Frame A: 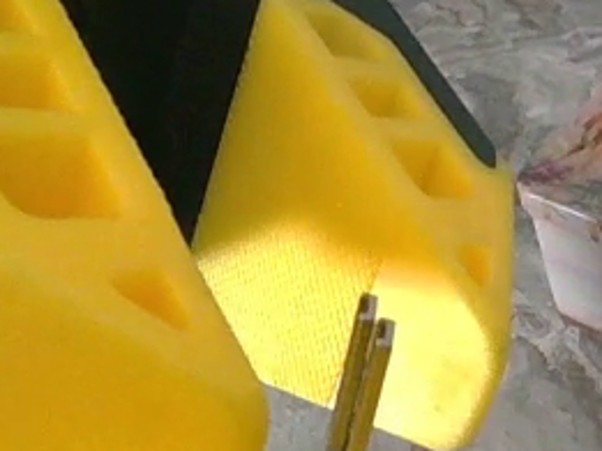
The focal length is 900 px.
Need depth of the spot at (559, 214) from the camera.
37.7 centimeters.

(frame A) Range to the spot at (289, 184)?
11.8 centimeters.

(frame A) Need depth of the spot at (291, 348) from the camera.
11.9 centimeters.

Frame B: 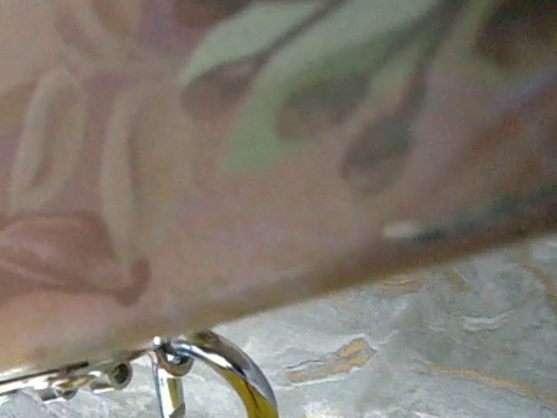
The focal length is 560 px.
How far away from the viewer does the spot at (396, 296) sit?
11.8 centimeters.

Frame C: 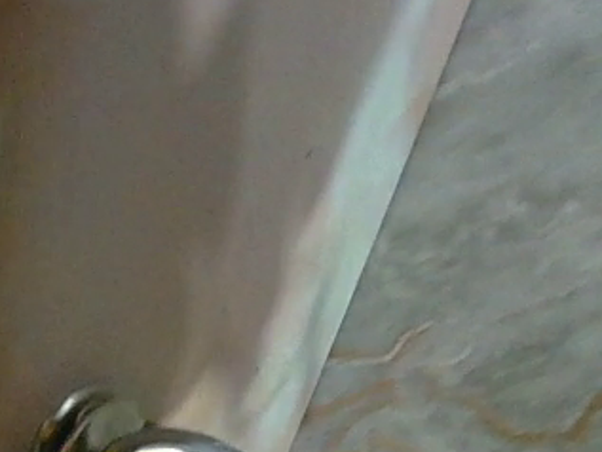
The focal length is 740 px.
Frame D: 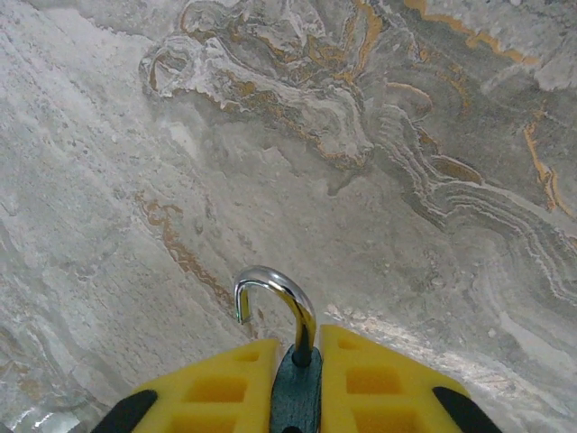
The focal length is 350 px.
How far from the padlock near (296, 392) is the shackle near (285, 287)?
2.2 centimeters.

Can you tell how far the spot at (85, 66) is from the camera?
16.2 centimeters.

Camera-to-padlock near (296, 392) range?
7.2 centimeters.

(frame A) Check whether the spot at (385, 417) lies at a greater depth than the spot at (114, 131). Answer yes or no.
Yes.

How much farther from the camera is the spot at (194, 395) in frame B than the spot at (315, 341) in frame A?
3.7 centimeters.

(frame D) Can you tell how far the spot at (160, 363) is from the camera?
18.4 centimeters.

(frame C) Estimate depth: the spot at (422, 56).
10.6 centimeters.

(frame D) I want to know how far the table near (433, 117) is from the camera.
11.3 centimeters.

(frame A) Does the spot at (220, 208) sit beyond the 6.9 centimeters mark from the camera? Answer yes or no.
Yes.

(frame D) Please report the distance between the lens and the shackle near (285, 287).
7.8 centimeters.

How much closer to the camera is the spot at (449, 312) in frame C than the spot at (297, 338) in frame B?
2.1 centimeters.

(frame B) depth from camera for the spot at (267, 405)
8.2 centimeters.

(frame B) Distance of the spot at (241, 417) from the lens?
14.4 centimeters.

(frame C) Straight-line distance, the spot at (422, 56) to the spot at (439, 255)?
2.8 centimeters.

